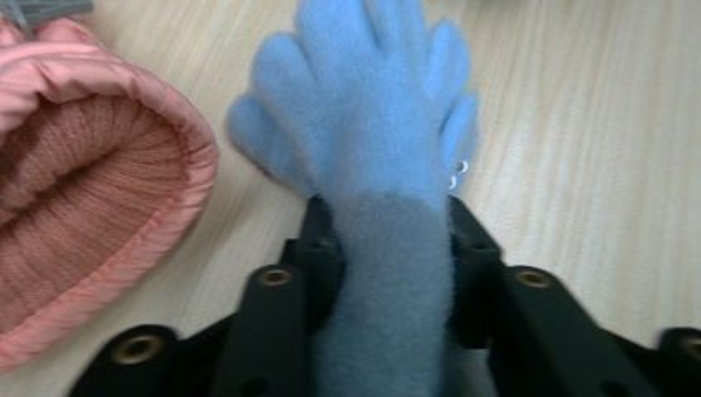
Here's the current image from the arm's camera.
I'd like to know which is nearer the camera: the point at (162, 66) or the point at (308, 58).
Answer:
the point at (308, 58)
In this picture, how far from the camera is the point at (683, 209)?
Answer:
0.121 m
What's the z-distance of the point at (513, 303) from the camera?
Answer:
0.065 m
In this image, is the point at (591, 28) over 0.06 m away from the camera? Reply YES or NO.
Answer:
YES
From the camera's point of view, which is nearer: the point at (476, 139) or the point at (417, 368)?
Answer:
the point at (417, 368)
